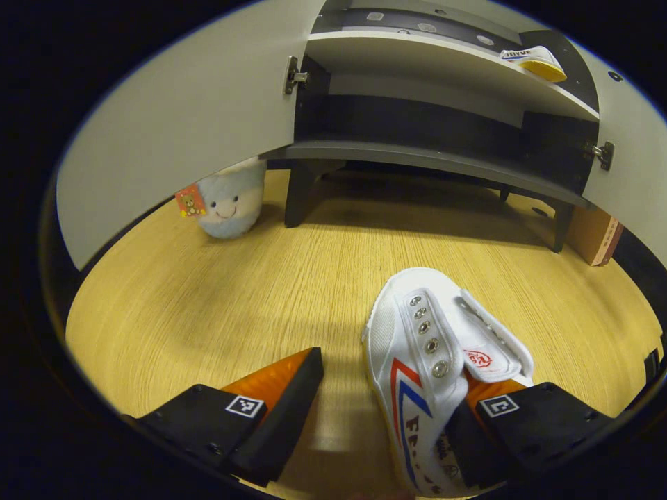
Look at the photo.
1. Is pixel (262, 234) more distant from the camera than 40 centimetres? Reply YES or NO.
NO
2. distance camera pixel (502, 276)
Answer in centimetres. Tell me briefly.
Close to 21.6 centimetres.
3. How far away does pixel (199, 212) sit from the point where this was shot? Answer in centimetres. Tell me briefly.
23.9 centimetres.
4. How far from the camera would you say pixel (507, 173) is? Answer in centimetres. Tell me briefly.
Around 19.4 centimetres.
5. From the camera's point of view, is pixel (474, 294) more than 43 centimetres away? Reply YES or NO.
NO
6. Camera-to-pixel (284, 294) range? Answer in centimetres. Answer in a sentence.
It's 21.3 centimetres away.
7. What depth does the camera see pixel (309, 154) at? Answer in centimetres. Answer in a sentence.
I'd estimate 22.6 centimetres.
